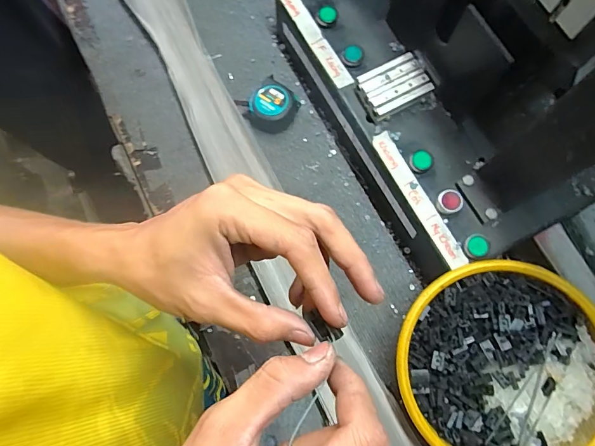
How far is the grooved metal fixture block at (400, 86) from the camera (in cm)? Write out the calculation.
Edge pixels: (361, 102), (426, 70)
Physical size ~ 9.2 cm
Size in pixels = sqrt((426 - 361)**2 + (102 - 70)**2) = 72 px
Focal length ~ 400 px
Distance = focal length * physical size / size in pixels = 400 * 9.2 / 72 = 51.1 cm
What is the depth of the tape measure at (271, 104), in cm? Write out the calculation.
Edge pixels: (250, 123), (293, 92)
Physical size ~ 7.7 cm
Size in pixels = sqrt((293 - 250)**2 + (123 - 92)**2) = 53 px
Distance = focal length * physical size / size in pixels = 400 * 7.7 / 53 = 58.1 cm
